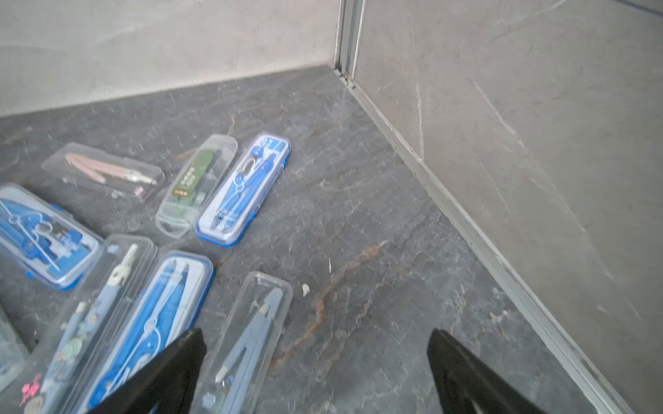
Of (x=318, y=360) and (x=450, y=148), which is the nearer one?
(x=318, y=360)

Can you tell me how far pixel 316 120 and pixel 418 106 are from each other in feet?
0.535

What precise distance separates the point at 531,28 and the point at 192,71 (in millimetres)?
476

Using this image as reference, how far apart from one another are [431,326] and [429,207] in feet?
0.420

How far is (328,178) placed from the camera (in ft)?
0.984

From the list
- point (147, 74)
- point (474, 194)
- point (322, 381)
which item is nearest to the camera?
point (322, 381)

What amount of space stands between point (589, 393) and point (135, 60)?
0.666 meters

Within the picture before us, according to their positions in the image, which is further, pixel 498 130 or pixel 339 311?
pixel 498 130

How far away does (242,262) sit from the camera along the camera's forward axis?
0.233m

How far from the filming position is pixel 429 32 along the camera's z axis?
31.8 cm

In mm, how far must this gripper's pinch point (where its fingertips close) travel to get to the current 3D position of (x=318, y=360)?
117

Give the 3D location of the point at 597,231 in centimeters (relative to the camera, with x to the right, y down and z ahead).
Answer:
(26.2, 2.2, 22.0)

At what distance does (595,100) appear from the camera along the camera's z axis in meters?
0.200

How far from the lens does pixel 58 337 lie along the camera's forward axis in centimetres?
18.2

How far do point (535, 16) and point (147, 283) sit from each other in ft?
1.402

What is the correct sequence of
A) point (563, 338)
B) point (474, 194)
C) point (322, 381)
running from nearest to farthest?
point (322, 381), point (563, 338), point (474, 194)

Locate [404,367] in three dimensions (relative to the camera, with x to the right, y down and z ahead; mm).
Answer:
(68, 123, 191)

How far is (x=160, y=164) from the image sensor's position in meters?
0.300

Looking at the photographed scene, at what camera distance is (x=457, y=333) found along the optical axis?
20.8cm

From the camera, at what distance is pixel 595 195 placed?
0.215m

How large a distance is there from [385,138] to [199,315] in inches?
12.31

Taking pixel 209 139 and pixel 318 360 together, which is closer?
pixel 318 360

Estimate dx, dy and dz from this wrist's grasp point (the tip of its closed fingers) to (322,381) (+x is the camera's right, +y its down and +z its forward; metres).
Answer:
(-0.001, 0.078, 0.088)

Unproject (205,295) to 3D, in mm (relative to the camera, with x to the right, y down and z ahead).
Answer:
(-107, 75, 212)

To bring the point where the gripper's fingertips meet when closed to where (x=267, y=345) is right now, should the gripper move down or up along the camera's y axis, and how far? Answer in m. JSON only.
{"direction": "down", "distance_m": 0.058}

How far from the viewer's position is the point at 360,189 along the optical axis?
0.293 metres

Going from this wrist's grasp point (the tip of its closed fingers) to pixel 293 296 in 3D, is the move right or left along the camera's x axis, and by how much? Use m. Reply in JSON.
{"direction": "left", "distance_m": 0.028}
